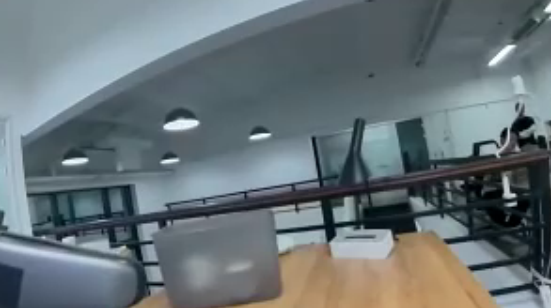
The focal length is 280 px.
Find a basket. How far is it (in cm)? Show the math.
Location: (217, 260)
Edge pixels: (161, 269), (276, 253)
Span in pixels = √((276 − 161)² + (269 − 253)²) = 116 px
True span ≈ 32.6 cm
Distance from the camera = focal length × true span / span in pixels = 280 × 32.6 / 116 = 78.7 cm
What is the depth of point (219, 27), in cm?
181.4
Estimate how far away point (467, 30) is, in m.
4.438
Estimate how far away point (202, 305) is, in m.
0.752
